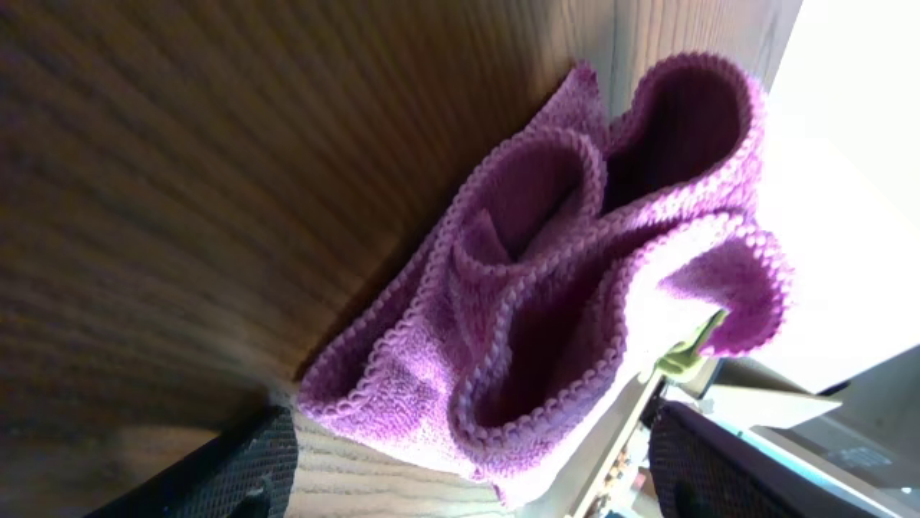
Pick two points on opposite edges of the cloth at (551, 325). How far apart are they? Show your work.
Physical span ≈ 11.6 cm
Edge pixels: (415, 462), (763, 114)
Apparent span = √((763 − 415)² + (462 − 114)²) = 492 px
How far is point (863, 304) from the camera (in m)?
0.818
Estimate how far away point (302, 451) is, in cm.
11.0
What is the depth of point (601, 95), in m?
0.153
